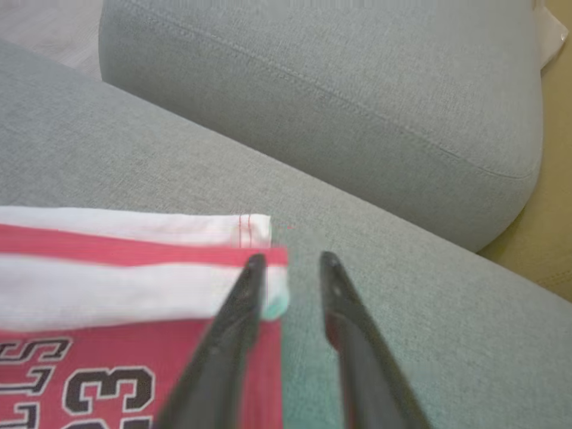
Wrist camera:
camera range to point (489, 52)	37 centimetres.
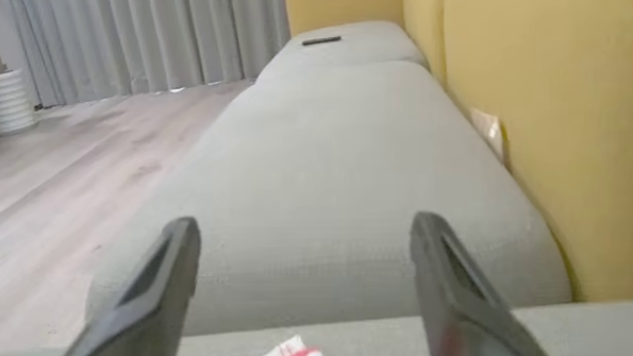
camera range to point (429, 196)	64 centimetres.
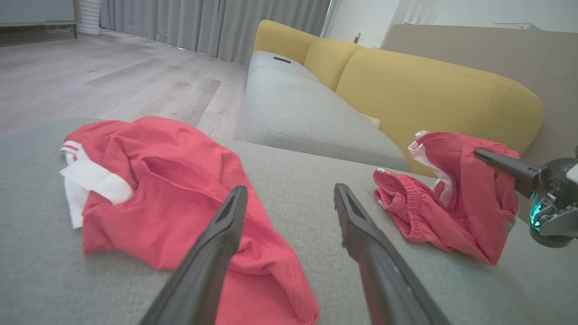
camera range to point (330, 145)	68 centimetres.
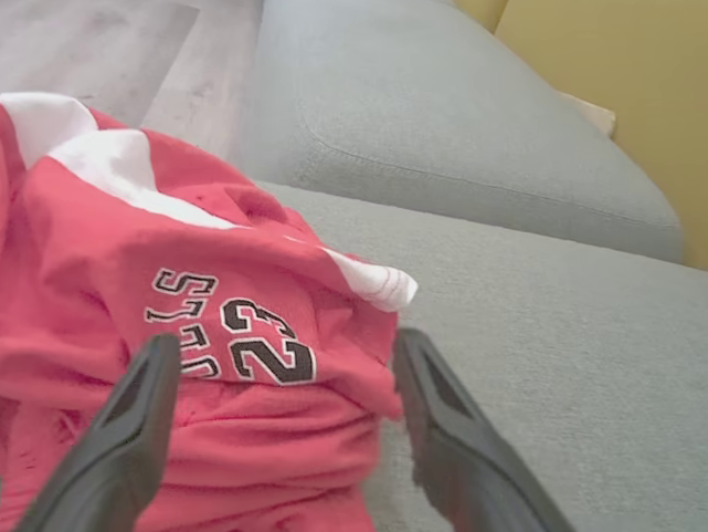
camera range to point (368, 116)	67 centimetres.
